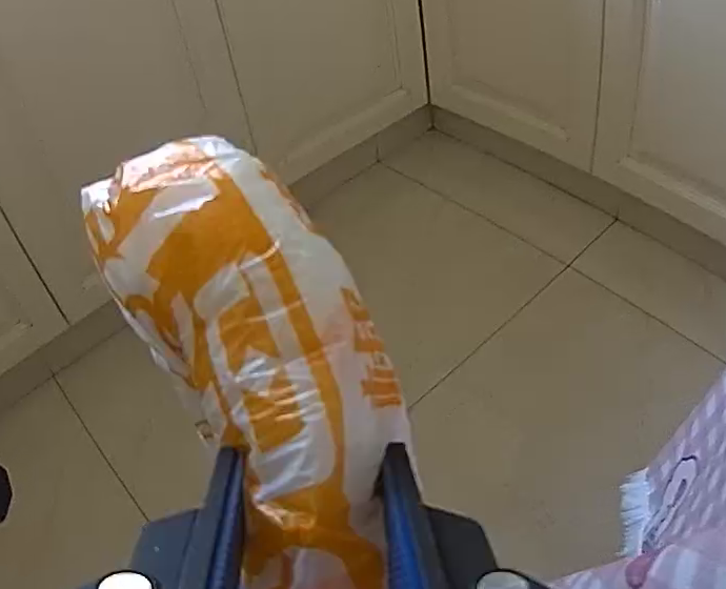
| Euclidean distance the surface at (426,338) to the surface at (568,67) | 52.8 cm |
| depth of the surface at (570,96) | 107.4 cm |
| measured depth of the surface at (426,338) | 102.8 cm |
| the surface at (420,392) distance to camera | 95.8 cm |
